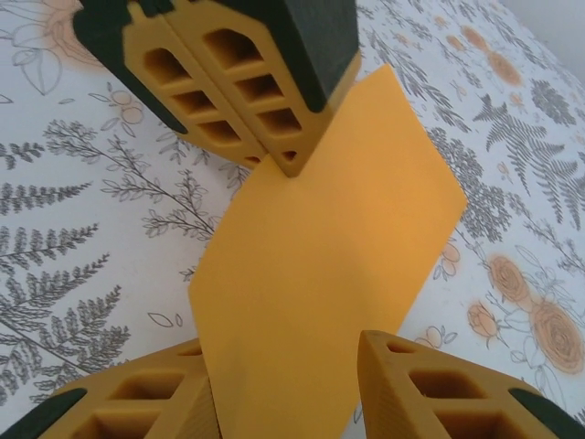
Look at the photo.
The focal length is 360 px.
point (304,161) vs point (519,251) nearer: point (304,161)
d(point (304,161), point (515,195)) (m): 0.210
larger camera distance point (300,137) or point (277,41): point (300,137)
